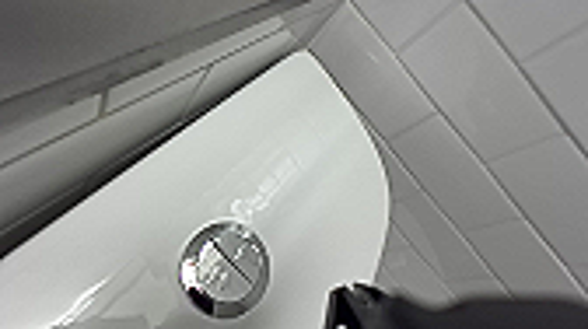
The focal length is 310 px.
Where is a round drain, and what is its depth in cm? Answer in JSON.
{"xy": [225, 260], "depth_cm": 20.7}
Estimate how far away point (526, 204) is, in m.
0.340
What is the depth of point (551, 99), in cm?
28.0
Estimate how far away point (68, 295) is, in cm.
15.9
